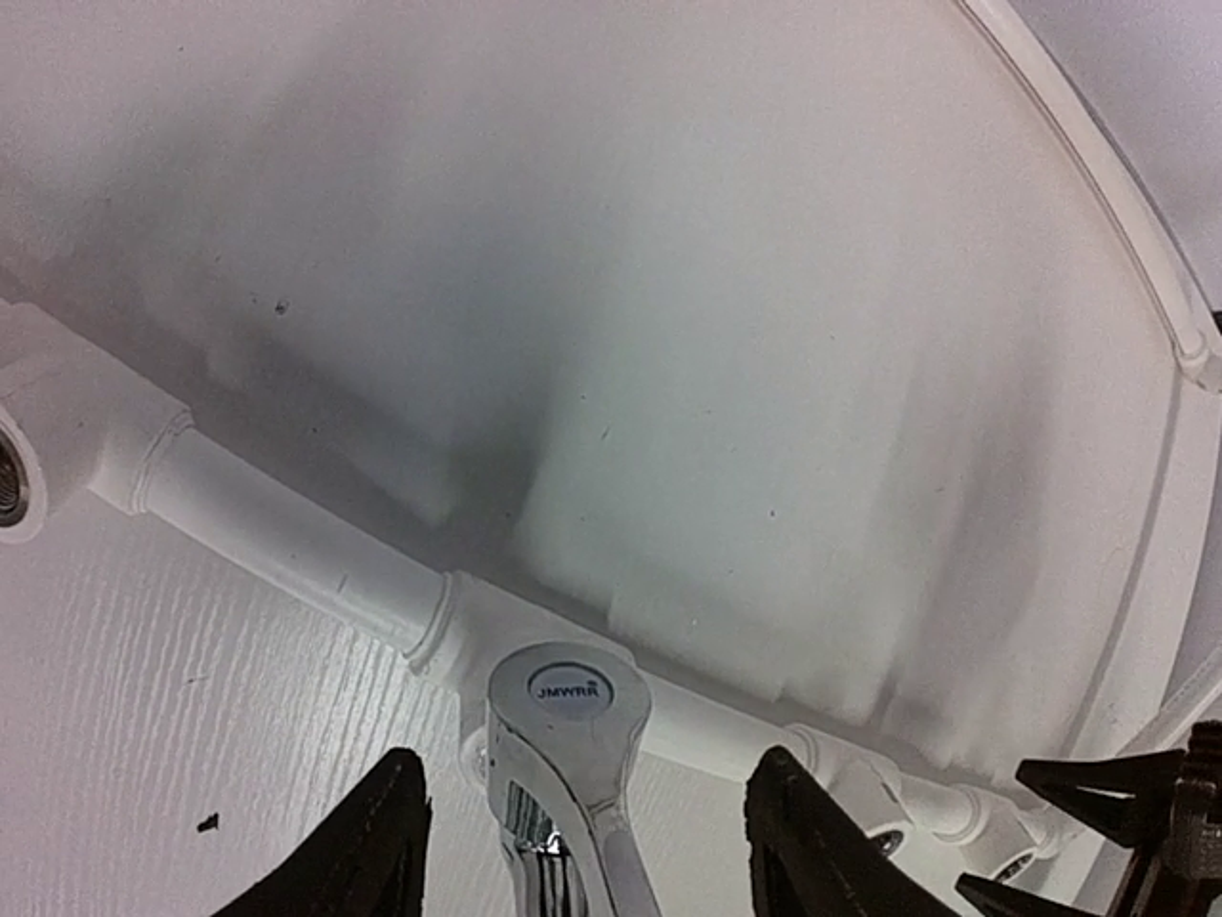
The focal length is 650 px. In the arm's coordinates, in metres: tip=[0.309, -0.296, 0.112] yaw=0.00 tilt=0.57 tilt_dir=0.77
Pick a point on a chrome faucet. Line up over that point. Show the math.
Chrome faucet: at (568, 736)
Where the gripper would land: (596, 776)
Error right in the image ≈ -0.003 m
Error up in the image ≈ 0.006 m
Image right, in the arm's axes = (cos(yaw), sin(yaw)) = (cos(0.00), sin(0.00)) = (1.000, 0.000)
Image up, in the arm's axes = (-sin(yaw), cos(yaw)) = (0.000, 1.000)
Move = error right * image right + error up * image up = -0.003 * (1.000, 0.000) + 0.006 * (0.000, 1.000) = (-0.003, 0.006) m
Target = tip + move = (0.309, -0.296) + (-0.003, 0.006) = (0.306, -0.290) m
Length of the move = sqrt((-0.003)^2 + 0.006^2) = 0.007 m
Lined up before moving (within 0.02 m)? 0.007 < 0.02, so yes
